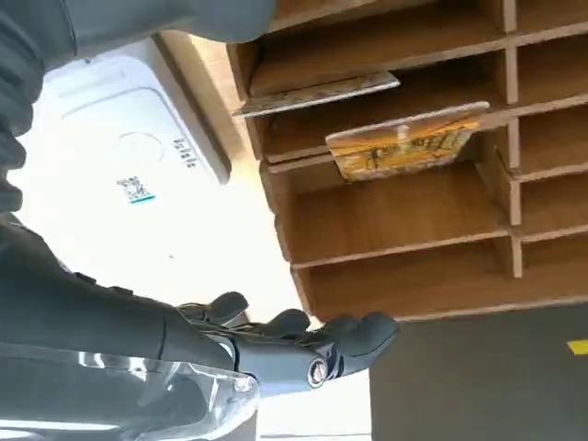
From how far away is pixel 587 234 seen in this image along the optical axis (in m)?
0.194

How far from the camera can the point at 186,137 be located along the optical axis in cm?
25.2

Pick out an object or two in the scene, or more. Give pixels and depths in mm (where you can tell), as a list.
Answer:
- card (402,143)
- white sensor box (119,152): 263 mm
- tray (449,230): 182 mm

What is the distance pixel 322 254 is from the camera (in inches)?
7.52

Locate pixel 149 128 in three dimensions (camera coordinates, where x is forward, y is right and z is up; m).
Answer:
(0.248, -0.091, 0.058)

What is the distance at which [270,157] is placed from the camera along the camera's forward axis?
173mm

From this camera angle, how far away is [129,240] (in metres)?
0.366

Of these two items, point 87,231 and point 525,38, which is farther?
point 87,231

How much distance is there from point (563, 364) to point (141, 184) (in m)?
0.322

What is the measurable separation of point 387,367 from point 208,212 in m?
0.192

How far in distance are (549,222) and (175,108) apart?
205 mm

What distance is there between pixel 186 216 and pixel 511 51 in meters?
0.264

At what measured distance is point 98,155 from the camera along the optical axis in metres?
0.266

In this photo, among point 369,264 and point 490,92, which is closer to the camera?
point 490,92

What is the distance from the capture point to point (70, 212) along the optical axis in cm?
32.1

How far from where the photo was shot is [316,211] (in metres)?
0.214

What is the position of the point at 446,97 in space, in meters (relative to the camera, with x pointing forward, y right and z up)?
(0.170, 0.065, 0.052)

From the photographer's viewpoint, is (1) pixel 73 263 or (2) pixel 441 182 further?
(1) pixel 73 263
